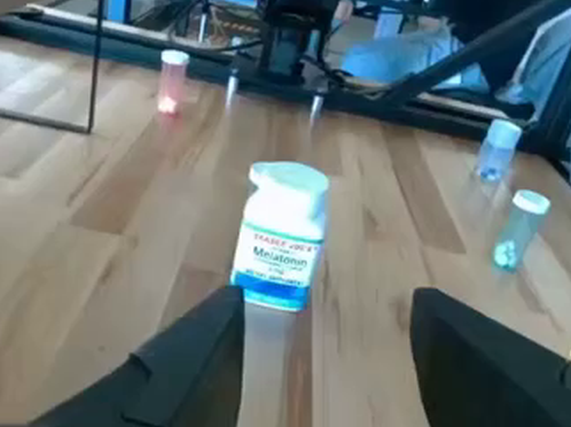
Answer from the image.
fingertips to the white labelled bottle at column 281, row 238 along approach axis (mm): 210
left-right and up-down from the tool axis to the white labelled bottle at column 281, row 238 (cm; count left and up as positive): [+1.4, -7.0]
